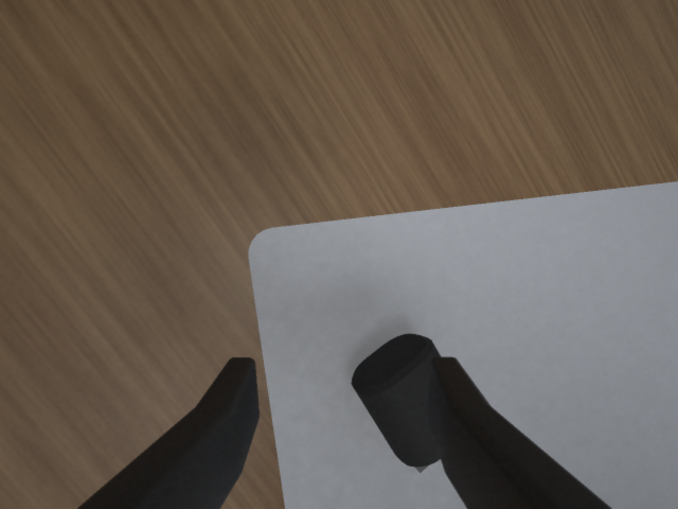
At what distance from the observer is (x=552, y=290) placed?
0.715 ft

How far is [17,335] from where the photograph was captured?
135mm

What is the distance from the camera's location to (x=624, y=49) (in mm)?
250

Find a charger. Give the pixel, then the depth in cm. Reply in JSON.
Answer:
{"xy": [400, 397], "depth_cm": 14.5}

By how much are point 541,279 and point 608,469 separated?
130 mm

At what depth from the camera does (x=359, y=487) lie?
0.17 m

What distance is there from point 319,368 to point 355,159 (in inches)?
4.14

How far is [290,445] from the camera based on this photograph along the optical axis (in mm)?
164

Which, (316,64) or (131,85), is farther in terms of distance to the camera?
(316,64)

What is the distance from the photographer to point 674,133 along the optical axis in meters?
0.26

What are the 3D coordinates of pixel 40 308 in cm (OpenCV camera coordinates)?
(-11.5, 2.1, 13.8)

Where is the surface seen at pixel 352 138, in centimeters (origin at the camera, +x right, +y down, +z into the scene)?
(0.7, -5.9, 18.2)

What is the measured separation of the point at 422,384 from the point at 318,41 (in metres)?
0.17

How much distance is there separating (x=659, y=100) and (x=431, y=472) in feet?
0.99

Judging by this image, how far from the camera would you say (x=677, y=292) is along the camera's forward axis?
0.25 metres

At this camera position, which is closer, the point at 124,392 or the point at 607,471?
the point at 124,392

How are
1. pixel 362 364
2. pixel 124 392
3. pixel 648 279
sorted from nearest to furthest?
1. pixel 124 392
2. pixel 362 364
3. pixel 648 279

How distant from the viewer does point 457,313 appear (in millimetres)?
196
